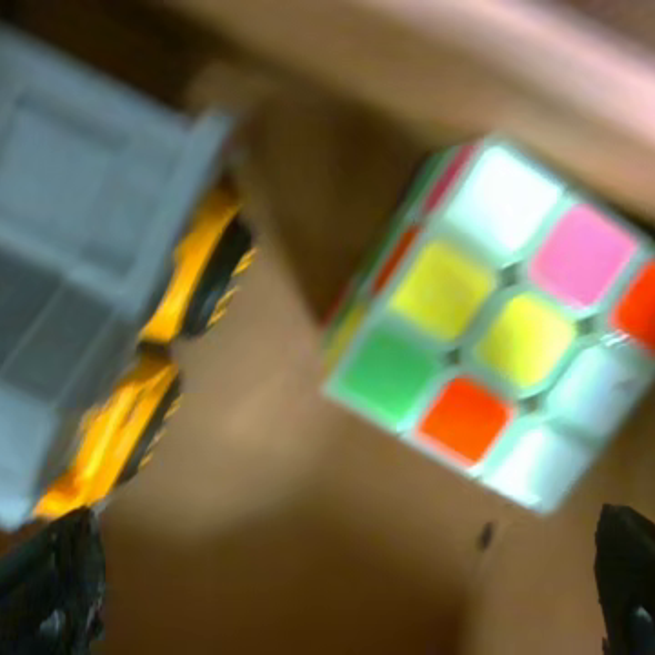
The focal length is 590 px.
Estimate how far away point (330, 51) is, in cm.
10.4
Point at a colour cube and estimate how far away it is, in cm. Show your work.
Pixel: (517, 315)
Edges: (422, 449), (591, 199)
Size in pixels = sqrt((591 - 422)**2 + (449 - 199)**2) = 302 px
Actual size ~ 5.9 cm
Depth = focal length * actual size / size in pixels = 590 * 5.9 / 302 = 11.5 cm
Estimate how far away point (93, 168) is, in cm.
9.9
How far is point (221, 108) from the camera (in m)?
0.157
